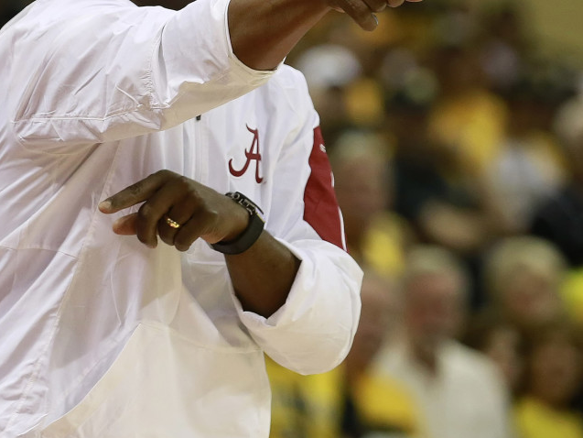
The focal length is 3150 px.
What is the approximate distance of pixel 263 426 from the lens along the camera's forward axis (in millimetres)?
4600

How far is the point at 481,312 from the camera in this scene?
13.2 m

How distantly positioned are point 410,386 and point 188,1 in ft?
21.7

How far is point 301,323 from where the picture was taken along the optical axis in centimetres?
449

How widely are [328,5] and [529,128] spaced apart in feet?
46.5

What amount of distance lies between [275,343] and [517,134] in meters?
13.4

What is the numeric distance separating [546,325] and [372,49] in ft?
24.2

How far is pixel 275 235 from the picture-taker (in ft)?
15.8

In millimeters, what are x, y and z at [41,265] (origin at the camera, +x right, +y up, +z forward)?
(-348, -64, 4372)

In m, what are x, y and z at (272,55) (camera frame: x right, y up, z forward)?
(-0.02, 0.20, 3.89)

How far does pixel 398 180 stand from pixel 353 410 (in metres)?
5.08

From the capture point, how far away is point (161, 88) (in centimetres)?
397

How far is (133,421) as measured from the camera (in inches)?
167

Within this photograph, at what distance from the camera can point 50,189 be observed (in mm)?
4398

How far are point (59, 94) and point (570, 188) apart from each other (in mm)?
11909

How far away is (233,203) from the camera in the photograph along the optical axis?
14.3 ft

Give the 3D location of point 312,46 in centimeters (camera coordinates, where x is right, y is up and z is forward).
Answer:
(12, 101, 1850)

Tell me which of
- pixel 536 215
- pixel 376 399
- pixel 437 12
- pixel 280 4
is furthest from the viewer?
pixel 437 12

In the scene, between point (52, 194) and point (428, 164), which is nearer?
point (52, 194)

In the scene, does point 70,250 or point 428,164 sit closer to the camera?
point 70,250

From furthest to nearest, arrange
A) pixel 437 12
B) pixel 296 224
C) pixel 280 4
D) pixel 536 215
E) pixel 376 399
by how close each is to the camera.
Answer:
pixel 437 12
pixel 536 215
pixel 376 399
pixel 296 224
pixel 280 4

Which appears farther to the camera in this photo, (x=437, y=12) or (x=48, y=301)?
(x=437, y=12)

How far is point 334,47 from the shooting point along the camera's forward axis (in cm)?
1807
